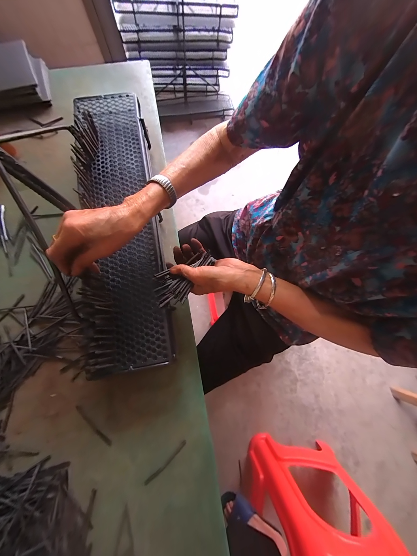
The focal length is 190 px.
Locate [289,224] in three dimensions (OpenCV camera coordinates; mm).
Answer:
(127, -84, 292)

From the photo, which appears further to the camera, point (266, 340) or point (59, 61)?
point (59, 61)

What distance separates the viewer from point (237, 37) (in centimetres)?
111.6

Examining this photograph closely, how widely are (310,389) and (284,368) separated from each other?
0.149 m

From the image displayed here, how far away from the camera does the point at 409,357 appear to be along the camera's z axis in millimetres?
221

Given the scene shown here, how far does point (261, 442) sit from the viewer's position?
2.770 feet

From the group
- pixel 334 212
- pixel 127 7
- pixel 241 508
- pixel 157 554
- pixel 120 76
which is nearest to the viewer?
pixel 334 212

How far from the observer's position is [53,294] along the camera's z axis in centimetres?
41.2

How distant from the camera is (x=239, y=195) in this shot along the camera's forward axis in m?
1.204

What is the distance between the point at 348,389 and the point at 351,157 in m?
1.175

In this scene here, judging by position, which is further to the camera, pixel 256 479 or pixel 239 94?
pixel 239 94

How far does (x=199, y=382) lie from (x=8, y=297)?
461 mm

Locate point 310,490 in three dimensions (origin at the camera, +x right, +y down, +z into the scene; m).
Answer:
(0.458, 0.959, 0.844)

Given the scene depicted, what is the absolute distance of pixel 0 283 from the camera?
41.8cm

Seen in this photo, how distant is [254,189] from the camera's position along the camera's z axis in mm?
1198

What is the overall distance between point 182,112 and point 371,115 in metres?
1.454

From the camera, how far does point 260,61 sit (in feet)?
4.217

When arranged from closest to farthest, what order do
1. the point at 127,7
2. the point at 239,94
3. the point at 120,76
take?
the point at 120,76 < the point at 127,7 < the point at 239,94

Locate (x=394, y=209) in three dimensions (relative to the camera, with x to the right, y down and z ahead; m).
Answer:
(0.165, -0.061, 0.166)

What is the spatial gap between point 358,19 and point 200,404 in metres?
0.522

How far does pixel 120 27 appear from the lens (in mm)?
1053

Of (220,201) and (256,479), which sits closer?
(256,479)
